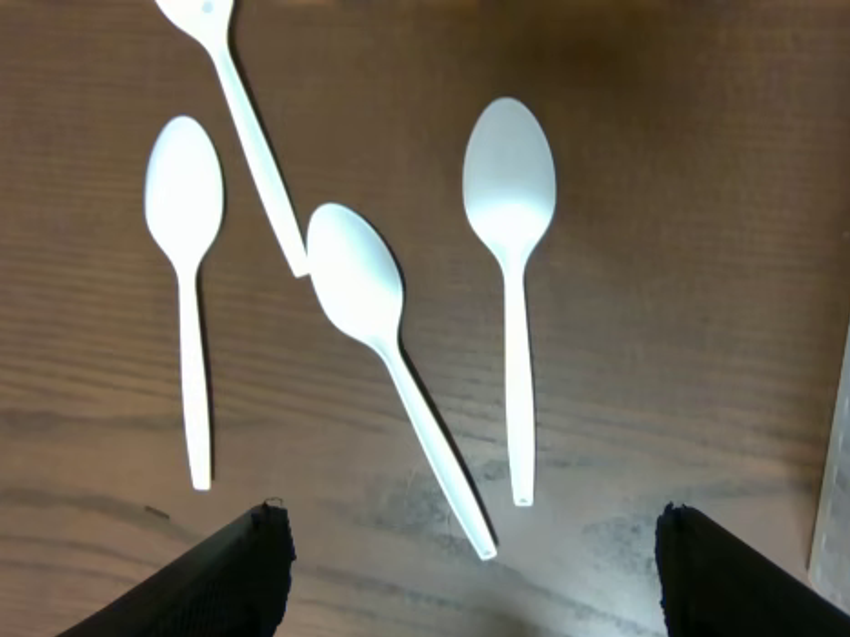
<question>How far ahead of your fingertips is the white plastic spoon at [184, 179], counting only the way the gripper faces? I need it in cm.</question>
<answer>Estimated 19.1 centimetres.</answer>
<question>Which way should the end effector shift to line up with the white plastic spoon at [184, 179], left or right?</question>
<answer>That's left.</answer>
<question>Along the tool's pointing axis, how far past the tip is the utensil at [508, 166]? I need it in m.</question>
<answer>The utensil at [508, 166] is 0.173 metres ahead.</answer>
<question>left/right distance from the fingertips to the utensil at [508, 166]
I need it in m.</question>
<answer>From here, 0.017 metres right.</answer>
